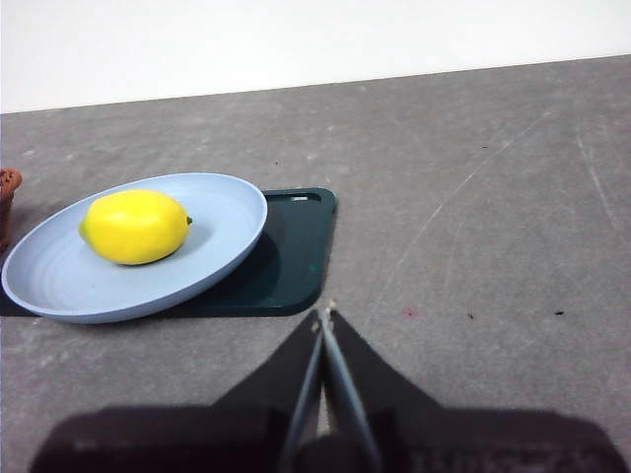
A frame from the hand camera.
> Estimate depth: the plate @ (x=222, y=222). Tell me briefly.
Close to 38.5 centimetres.
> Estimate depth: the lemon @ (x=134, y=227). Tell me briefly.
Close to 32.4 centimetres.
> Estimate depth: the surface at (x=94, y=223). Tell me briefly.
Close to 32.5 centimetres.
